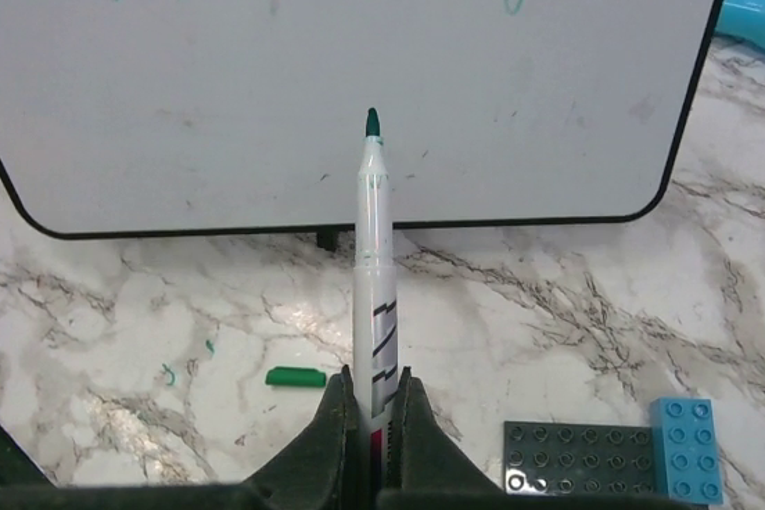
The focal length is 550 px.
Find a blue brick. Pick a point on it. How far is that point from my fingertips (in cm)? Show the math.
Where the fingertips would meet: pixel (384, 391), depth ≈ 14.9 cm
Blue brick: pixel (688, 467), depth ≈ 32.6 cm
Ahead = object depth − fingertip depth = 32.6 − 14.9 = 17.7 cm
Right of the fingertips ≈ 17.6 cm
Down from the fingertips ≈ 7.0 cm
Straight-line distance = √(ahead² + right² + down²) = √(17.7² + 17.6² + 7.0²) = 25.9 cm
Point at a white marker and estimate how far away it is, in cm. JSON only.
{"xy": [373, 261], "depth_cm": 11.9}
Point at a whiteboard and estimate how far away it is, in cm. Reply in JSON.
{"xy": [155, 107], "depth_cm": 30.1}
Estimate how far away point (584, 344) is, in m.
0.388
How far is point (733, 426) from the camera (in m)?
0.362
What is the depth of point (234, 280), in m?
0.424
